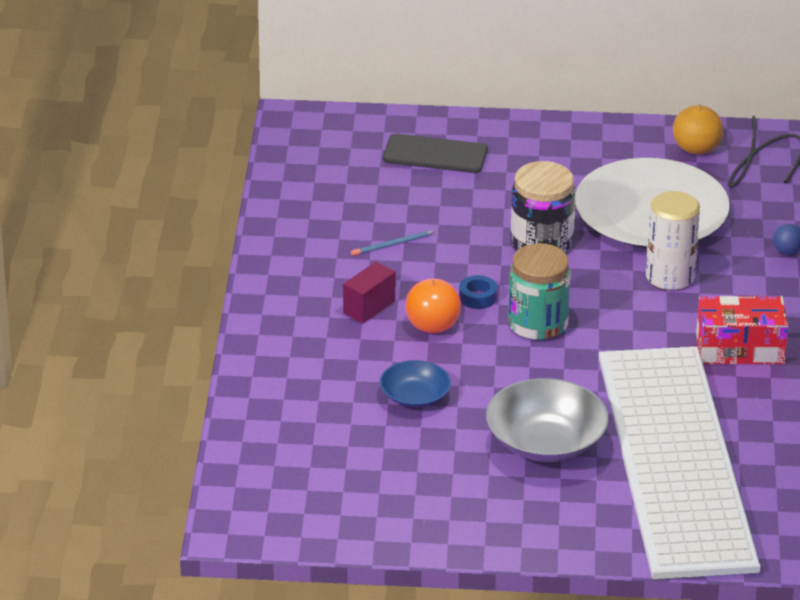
(1) what is distance of the box at (x=742, y=329) to the camera
Report lengths in cm.
Solution: 423
(2) 200 cm — is the phone at (x=435, y=153) closer than that to the camera?
Solution: no
(3) Pixel (x=754, y=50) and pixel (x=701, y=527): which one is nearer to the camera?
Solution: pixel (x=701, y=527)
(4) Guess how far the block at (x=369, y=292) is from the lens. Report lengths in cm.
Solution: 431
